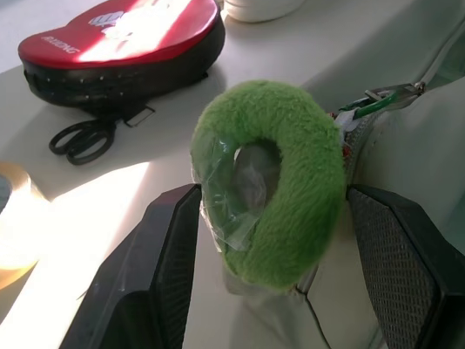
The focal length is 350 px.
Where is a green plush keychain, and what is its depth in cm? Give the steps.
Location: (271, 243)
Edges: (256, 81), (284, 288)
Apparent span = √((284 − 256)² + (288 − 81)²) = 209 px
Actual span ≈ 6.7 cm
Distance = focal length × actual span / apparent span = 350 × 6.7 / 209 = 11.2 cm
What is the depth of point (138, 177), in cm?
32.1
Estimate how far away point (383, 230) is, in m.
0.081
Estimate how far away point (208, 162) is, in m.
0.122
